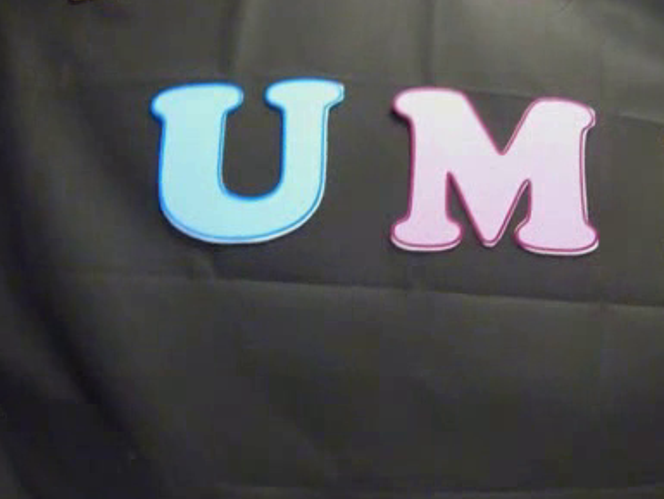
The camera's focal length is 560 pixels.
Operator: I need to know if the point at column 364, row 251 is closer than 220cm to the camera.
A) No
B) Yes
Robot: B
Operator: Camera distance of the point at column 149, row 37?
A) 186.3cm
B) 100.7cm
Robot: B
Operator: What distance separates the point at column 492, row 180 from the camera?
A) 141.3cm
B) 335.7cm
C) 91.6cm
D) 217.8cm
Robot: C
Operator: If I'm looking through this camera, how far away is the point at column 112, row 299?
A) 89.0cm
B) 42.9cm
Robot: A
Operator: How far from the camera would you say the point at column 549, row 273 is?
A) 760.1cm
B) 181.0cm
C) 370.9cm
D) 88.3cm
Robot: D
